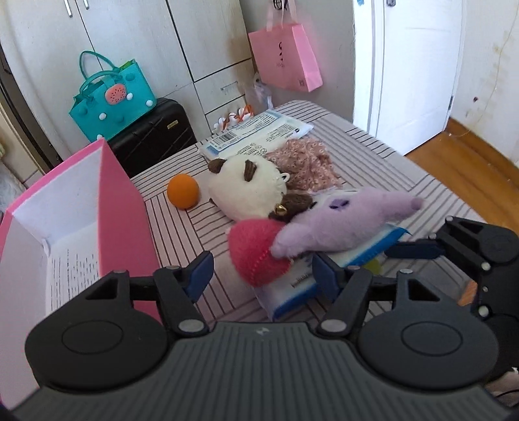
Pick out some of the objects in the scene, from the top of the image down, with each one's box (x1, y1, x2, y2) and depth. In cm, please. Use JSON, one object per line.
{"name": "white door", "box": [376, 0, 462, 154], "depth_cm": 68.5}
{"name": "pink paper bag", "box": [248, 0, 323, 92], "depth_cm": 80.7}
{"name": "white door", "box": [76, 0, 192, 97], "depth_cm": 72.5}
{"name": "white cabinet", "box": [168, 0, 251, 82], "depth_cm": 91.6}
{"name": "teal handbag", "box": [69, 51, 156, 142], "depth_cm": 66.3}
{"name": "white cabinet", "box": [195, 60, 254, 113], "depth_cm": 111.3}
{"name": "black suitcase", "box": [108, 98, 196, 177], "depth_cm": 84.5}
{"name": "pink fuzzy cloth", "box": [264, 139, 341, 192], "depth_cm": 24.6}
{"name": "white plush toy", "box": [208, 155, 289, 221], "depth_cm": 21.4}
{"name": "orange ball", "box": [167, 174, 200, 210], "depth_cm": 27.4}
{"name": "purple plush toy", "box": [270, 188, 424, 259], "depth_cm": 15.3}
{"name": "red plush toy", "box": [228, 219, 291, 287], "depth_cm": 17.2}
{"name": "blue white plastic package", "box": [254, 224, 407, 320], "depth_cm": 15.8}

